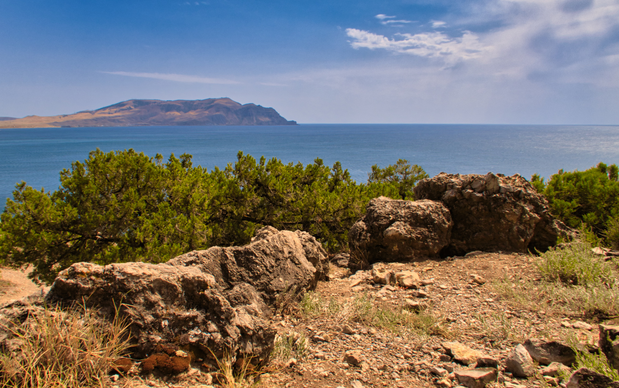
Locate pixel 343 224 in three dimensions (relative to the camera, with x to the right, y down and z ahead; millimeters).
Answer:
(995, 900, 9756)

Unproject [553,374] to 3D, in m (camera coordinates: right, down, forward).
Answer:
(2.22, 1.64, 3.06)

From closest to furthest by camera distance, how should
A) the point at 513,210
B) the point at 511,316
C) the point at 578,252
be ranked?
the point at 511,316 < the point at 578,252 < the point at 513,210

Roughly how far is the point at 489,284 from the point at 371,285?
1.87 m

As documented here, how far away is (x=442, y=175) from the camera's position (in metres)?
7.74

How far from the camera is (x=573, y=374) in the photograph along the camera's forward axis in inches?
101

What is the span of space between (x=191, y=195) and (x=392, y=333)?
18.4ft

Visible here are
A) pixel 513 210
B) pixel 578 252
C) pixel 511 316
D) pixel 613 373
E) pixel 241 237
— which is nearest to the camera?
pixel 613 373

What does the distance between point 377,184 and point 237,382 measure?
884cm

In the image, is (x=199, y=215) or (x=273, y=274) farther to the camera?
(x=199, y=215)

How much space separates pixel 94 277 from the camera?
3.11m

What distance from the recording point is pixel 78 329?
2.76 m

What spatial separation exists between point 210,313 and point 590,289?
4.87 meters

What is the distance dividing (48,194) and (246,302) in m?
6.86

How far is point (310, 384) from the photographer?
313cm

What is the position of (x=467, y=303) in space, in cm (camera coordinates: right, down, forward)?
(226, 156, 478)

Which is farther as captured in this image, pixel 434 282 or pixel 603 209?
pixel 603 209

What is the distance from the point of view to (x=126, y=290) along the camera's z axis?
3.15 meters

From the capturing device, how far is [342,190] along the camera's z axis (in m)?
10.6

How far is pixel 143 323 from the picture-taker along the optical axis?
3104 mm

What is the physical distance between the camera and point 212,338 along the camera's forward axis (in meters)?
3.23

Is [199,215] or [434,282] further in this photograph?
[199,215]

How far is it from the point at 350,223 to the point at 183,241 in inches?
188
